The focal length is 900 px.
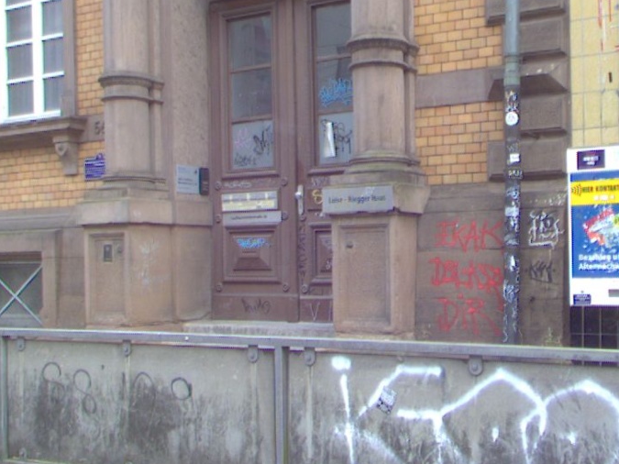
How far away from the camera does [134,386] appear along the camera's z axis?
482 cm

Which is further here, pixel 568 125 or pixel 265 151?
pixel 265 151

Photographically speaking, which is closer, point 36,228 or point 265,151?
point 265,151

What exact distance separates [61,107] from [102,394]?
5.26 metres

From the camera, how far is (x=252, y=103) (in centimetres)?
963

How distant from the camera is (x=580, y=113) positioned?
6.44m

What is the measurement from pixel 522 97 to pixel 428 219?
1.12 metres

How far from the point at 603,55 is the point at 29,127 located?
18.6ft

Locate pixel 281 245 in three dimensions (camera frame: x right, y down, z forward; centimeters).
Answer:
(-25, 12, 842)

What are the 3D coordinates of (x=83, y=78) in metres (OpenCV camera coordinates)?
(-2.21, -1.45, 9.17)

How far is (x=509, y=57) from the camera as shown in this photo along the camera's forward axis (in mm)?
6424

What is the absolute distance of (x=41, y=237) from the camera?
904 centimetres

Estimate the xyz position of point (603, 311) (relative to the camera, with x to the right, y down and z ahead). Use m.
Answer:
(2.06, 0.53, 6.13)

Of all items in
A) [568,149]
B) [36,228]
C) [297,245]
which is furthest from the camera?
[36,228]

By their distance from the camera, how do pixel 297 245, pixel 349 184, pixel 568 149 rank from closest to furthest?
pixel 568 149 < pixel 349 184 < pixel 297 245

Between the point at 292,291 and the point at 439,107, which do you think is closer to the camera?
the point at 439,107

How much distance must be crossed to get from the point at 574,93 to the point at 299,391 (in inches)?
135

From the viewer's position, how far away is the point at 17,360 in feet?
17.7

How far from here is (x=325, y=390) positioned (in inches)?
162

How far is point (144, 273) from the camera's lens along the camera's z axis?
8.17 metres

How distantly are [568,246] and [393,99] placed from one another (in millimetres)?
1690

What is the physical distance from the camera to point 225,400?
14.6ft

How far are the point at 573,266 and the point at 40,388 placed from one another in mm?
3589
